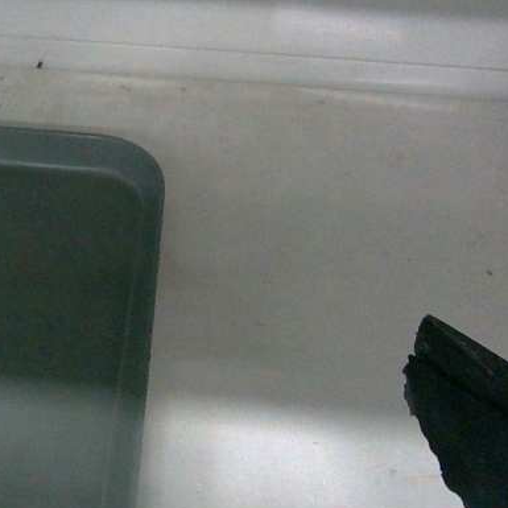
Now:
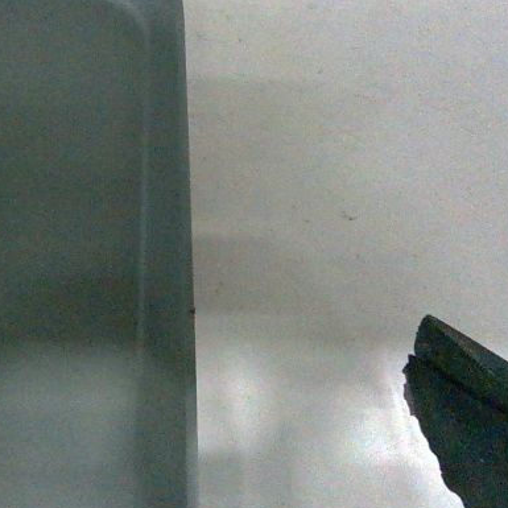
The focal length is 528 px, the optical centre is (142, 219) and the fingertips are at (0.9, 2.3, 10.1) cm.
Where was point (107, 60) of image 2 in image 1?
[116, 213]
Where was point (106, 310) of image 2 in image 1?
[93, 366]
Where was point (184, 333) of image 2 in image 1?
[141, 368]
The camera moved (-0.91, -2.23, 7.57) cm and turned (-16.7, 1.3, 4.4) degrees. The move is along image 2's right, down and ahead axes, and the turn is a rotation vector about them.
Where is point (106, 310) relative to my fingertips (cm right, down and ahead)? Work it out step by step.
Same point in image 1: (93, 366)
Lens distortion: small
Corrected for the turn = (93, 366) rotated by (16.7, -1.3, -4.4) degrees = (88, 212)
Parallax in y = 212 - 310 = -98 px
Pixels from centre = 212 - 219 = -7 px
Depth = (focal length × move down - pixels from centre × move ahead) / parallax = (528 × (-2.23) - (-7) × 7.57) / (-98) = (-1177.44 - (-52.99)) / (-98) = -1124.45 / (-98) = 11.5 cm
Right of the camera = (x - centre x) × depth / focal length = (106 - 142) × 11.5 / 528 = -0.8 cm
Down from the camera = (y - centre y) × depth / focal length = (310 - 219) × 11.5 / 528 = 2.0 cm
From the fingertips = (right, down, depth) - fingertips = (-0.8, 2.0, 11.5) - (0.9, 2.3, 10.1) = (-1.7, -0.3, 1.4) cm
Between the fingers? maybe
